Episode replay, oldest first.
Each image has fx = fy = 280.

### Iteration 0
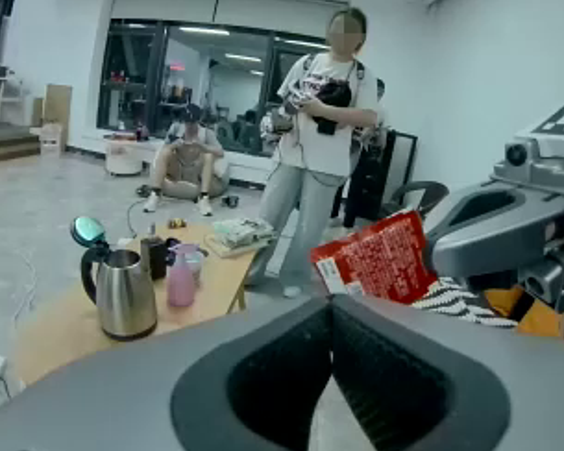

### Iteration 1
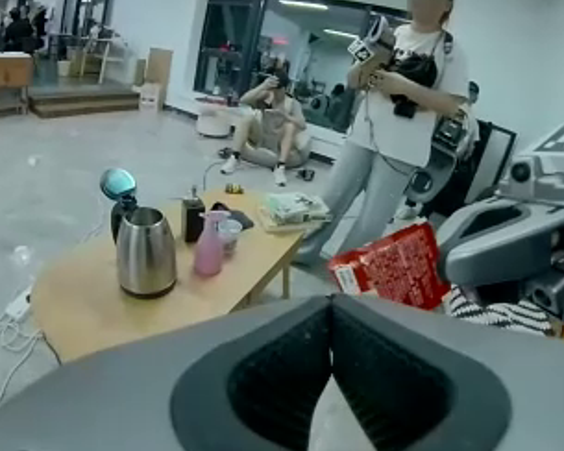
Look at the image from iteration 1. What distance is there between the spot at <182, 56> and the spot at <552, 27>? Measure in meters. 5.05
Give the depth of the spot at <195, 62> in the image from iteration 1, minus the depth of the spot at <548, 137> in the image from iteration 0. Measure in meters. 3.94
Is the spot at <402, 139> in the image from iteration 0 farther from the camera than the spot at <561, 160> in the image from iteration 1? Yes.
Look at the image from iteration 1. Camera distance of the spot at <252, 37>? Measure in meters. 3.59
